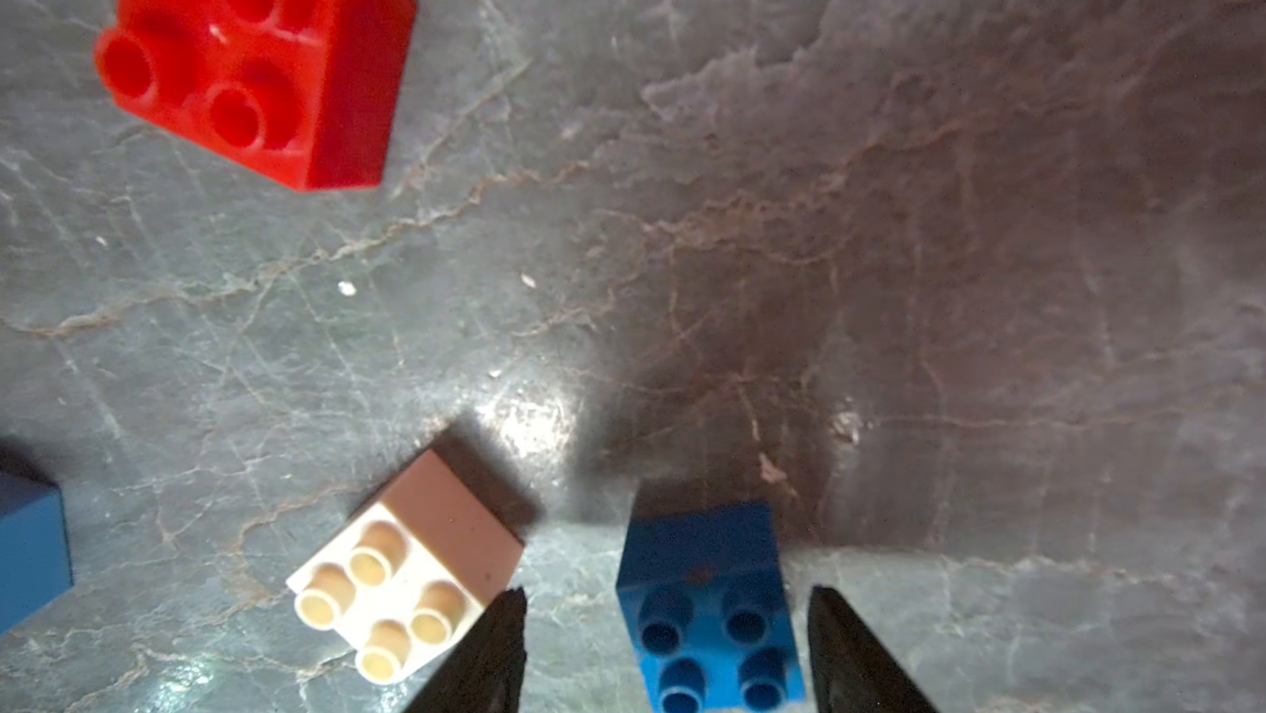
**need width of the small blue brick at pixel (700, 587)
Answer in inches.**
1

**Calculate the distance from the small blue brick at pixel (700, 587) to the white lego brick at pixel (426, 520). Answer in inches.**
2

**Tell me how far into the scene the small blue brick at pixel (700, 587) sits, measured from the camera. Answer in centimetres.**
9

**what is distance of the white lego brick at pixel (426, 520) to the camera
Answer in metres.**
0.10

